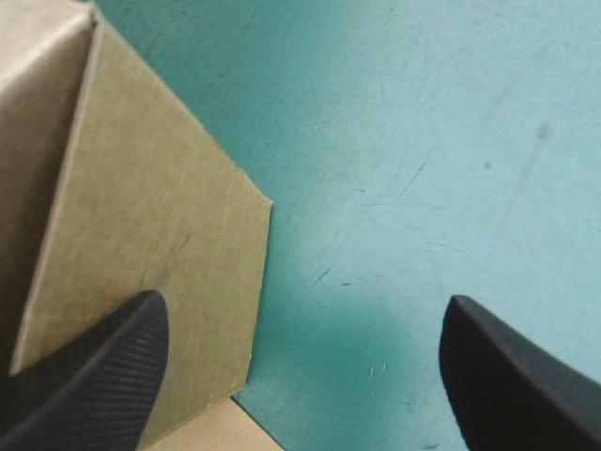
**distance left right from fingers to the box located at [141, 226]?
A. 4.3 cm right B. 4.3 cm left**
B

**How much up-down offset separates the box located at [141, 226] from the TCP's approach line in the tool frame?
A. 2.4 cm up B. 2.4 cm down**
A

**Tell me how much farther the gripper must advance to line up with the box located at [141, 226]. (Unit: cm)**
0.9 cm

